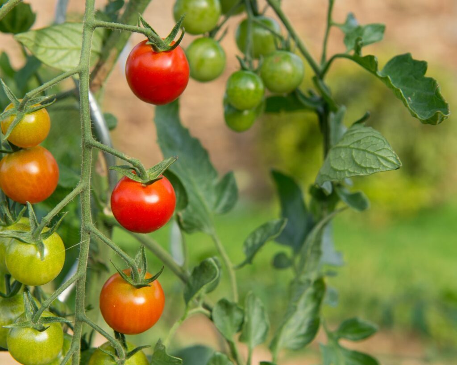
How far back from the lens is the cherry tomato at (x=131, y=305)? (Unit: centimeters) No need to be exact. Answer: 39 centimeters
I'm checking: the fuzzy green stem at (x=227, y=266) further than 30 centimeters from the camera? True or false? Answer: true
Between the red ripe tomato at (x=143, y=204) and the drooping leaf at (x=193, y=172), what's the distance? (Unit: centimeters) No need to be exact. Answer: 17 centimeters
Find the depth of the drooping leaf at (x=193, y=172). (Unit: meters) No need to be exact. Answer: 0.55 meters
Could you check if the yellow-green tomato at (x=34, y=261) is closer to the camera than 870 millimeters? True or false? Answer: true
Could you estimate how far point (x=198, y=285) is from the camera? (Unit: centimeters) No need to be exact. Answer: 45 centimeters
